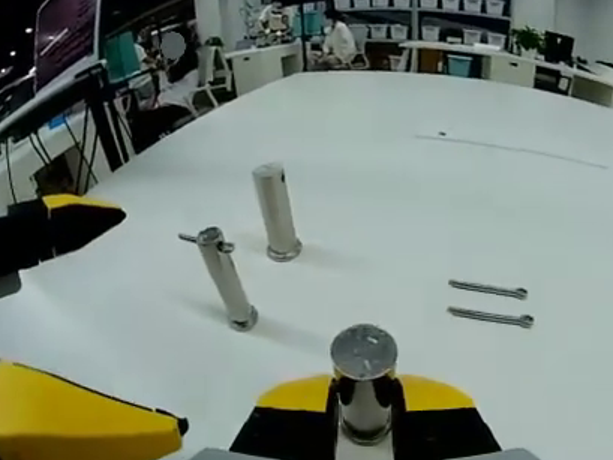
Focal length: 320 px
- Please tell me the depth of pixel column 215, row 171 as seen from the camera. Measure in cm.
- 37.1 cm.
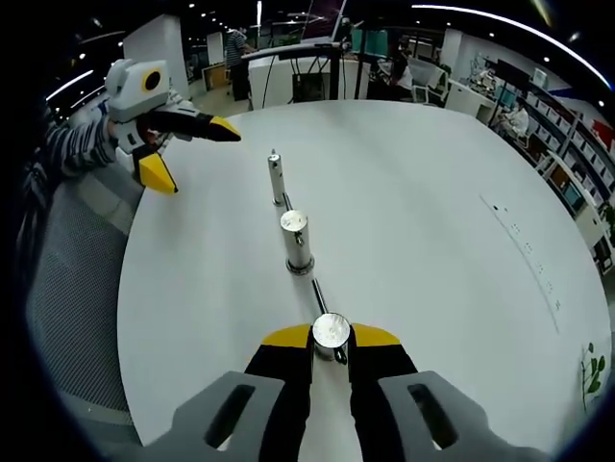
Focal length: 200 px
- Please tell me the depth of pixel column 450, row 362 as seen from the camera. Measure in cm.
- 13.2 cm.
